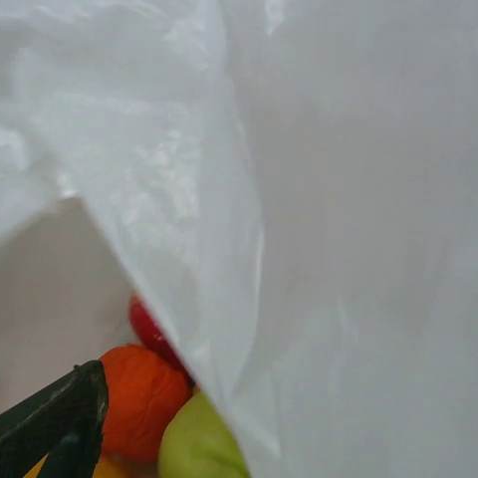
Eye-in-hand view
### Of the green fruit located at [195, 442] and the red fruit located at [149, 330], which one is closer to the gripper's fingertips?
green fruit

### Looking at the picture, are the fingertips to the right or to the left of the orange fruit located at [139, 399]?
right

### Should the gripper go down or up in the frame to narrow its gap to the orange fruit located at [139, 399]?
down

